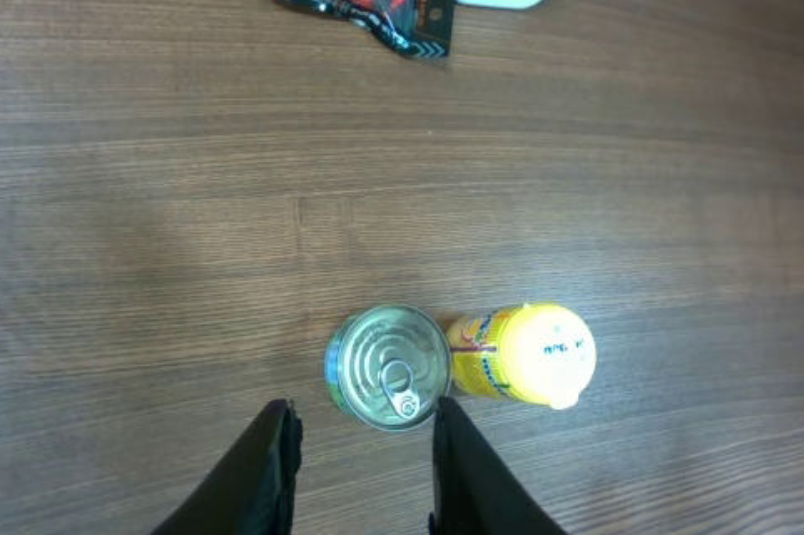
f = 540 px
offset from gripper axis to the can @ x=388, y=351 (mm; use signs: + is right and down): [14, 134]
